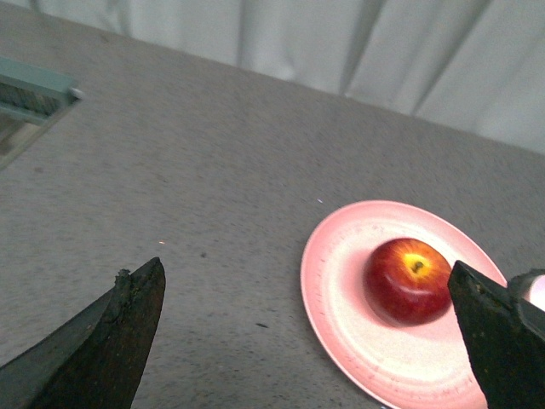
Input: Based on the image, is the apple near (408,280) more than 10 cm across?
1. No 2. Yes
Output: 1. No
Input: The plate near (341,323) needs to end up where the apple near (408,280) is; how far left/right, up/down and forward/back should it go by the camera's axes?
1. right: 5 cm, up: 5 cm, back: 4 cm 2. right: 5 cm, down: 5 cm, back: 4 cm 3. left: 5 cm, down: 5 cm, back: 4 cm 4. left: 5 cm, up: 5 cm, back: 4 cm
Output: 1. right: 5 cm, up: 5 cm, back: 4 cm
